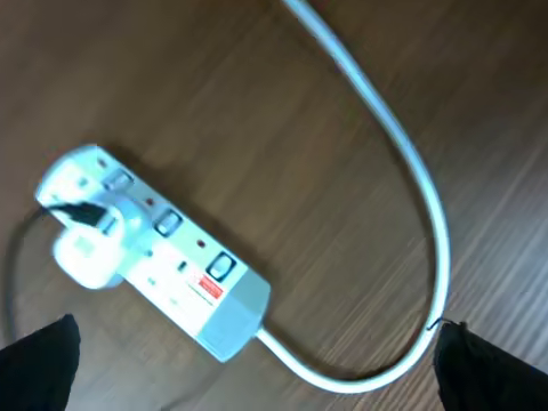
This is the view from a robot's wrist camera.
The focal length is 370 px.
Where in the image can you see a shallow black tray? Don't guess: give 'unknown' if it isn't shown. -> unknown
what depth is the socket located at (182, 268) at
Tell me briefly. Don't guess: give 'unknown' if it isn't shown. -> 10.8 in, roughly.
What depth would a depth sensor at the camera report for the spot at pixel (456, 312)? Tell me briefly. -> Approximately 11.2 in.
